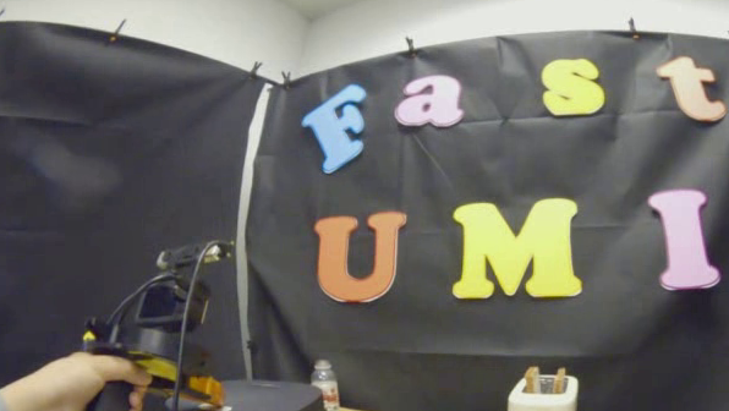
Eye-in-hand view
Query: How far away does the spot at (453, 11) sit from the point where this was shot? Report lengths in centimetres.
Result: about 187.7 centimetres
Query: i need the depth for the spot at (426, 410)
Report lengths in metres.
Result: about 0.939 metres
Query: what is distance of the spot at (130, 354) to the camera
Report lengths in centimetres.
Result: about 30.7 centimetres
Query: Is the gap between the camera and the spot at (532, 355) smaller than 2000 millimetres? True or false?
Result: true
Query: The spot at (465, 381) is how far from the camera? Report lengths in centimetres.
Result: about 92.2 centimetres
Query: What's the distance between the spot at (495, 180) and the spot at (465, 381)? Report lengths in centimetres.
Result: about 65.3 centimetres
